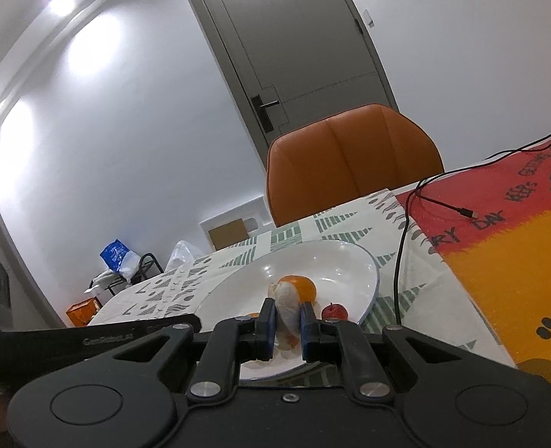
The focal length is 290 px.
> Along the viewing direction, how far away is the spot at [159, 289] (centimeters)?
53.7 cm
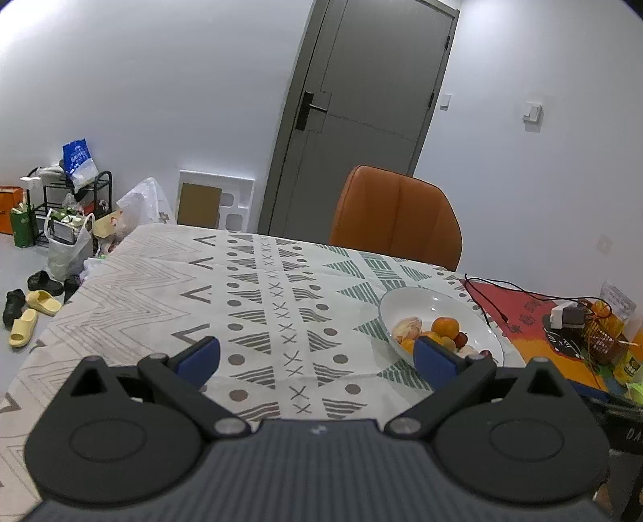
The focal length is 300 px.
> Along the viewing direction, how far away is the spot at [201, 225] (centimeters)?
168.6 cm
